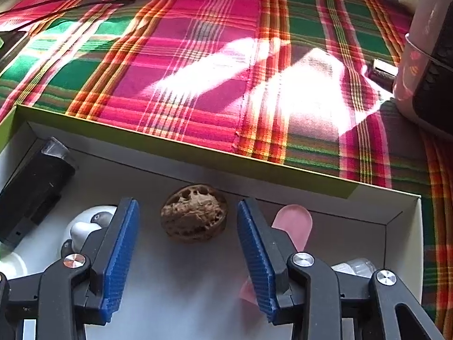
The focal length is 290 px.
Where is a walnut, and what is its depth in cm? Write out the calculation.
Position in the image: (193, 215)
Edges: (160, 213), (226, 213)
Span in the image = 226 - 160 = 66 px
Physical span ≈ 3.0 cm
Distance = focal length · physical span / span in the image = 290 · 3.0 / 66 = 13.2 cm
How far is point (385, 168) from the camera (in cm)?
15.4
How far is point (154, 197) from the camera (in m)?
0.155
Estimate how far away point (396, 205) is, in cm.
11.2
